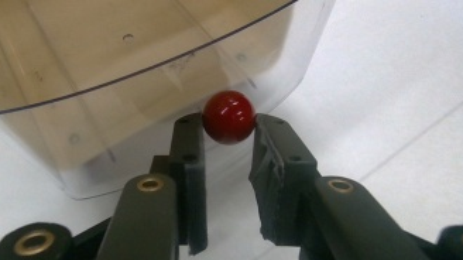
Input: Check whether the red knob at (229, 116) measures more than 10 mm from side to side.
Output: Yes.
